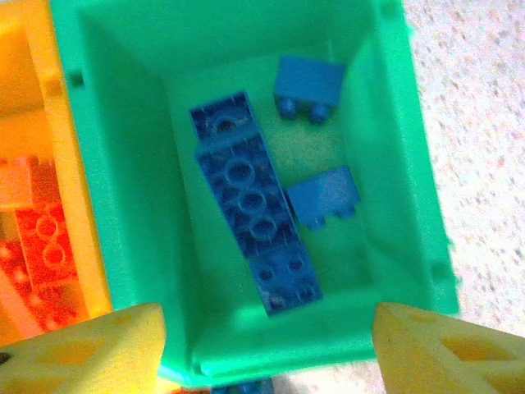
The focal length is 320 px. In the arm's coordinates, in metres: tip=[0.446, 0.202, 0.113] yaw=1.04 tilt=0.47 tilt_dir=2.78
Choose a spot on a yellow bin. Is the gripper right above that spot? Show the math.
Yellow bin: pixel (33, 99)
Spot straight below the gripper: (279, 267)
Offset right in the image: about -0.136 m
Offset up in the image: about 0.091 m
Image right, in the arm's axes = (cos(yaw), sin(yaw)) = (cos(1.04), sin(1.04)) = (0.506, 0.862)
Image up, in the arm's axes = (-sin(yaw), cos(yaw)) = (-0.862, 0.506)
Move = offset right * image right + offset up * image up = -0.136 * (0.506, 0.862) + 0.091 * (-0.862, 0.506) = (-0.147, -0.071) m
Goal = tip + move = (0.446, 0.202) + (-0.147, -0.071) = (0.299, 0.131) m
Distance to move = sqrt((-0.147)^2 + (-0.071)^2) = 0.163 m
Lined up (within 0.02 m)? 0.163 >= 0.02, so no
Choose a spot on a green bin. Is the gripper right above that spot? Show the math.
Green bin: pixel (123, 205)
Spot straight below the gripper: (279, 267)
Offset right in the image: about -0.054 m
Offset up in the image: about 0.033 m
Image right, in the arm's axes = (cos(yaw), sin(yaw)) = (cos(1.04), sin(1.04)) = (0.506, 0.862)
Image up, in the arm's axes = (-sin(yaw), cos(yaw)) = (-0.862, 0.506)
Move = offset right * image right + offset up * image up = -0.054 * (0.506, 0.862) + 0.033 * (-0.862, 0.506) = (-0.056, -0.030) m
Goal = tip + move = (0.446, 0.202) + (-0.056, -0.030) = (0.390, 0.172) m
Distance to move = sqrt((-0.056)^2 + (-0.030)^2) = 0.064 m
Lined up (within 0.02 m)? 0.064 >= 0.02, so no
